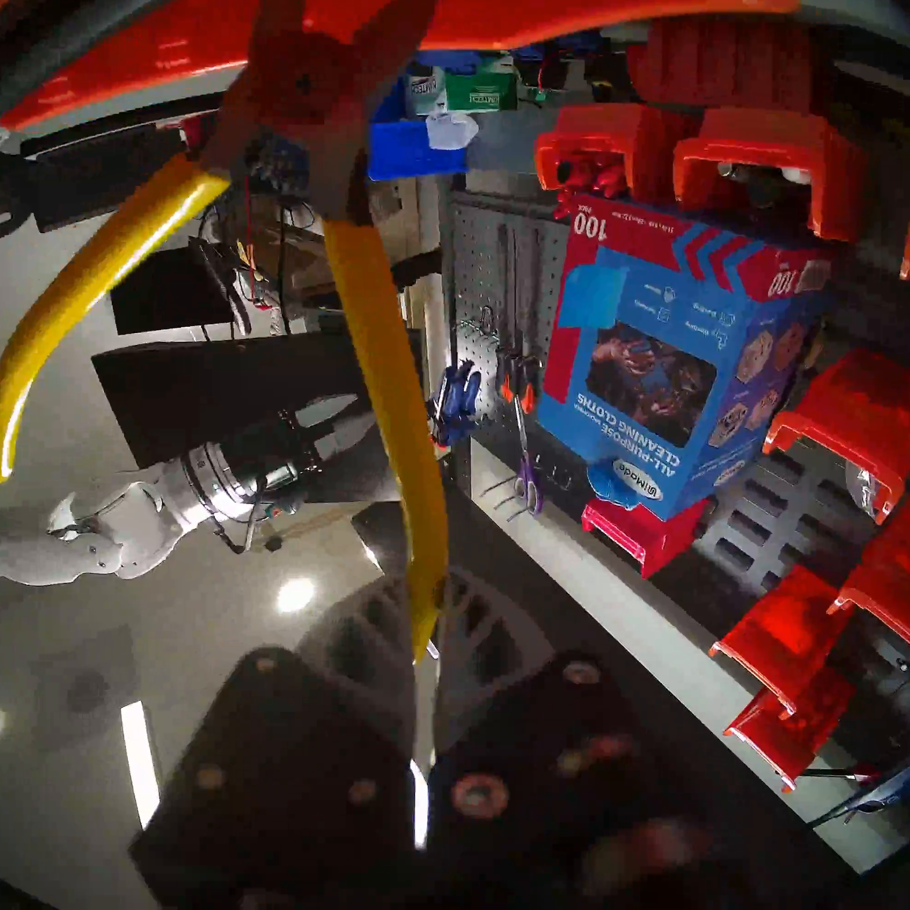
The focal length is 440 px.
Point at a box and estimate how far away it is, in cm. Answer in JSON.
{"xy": [681, 324], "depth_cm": 31.0}
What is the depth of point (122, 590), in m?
2.567
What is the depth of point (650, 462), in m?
0.375
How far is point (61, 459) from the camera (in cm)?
237.5
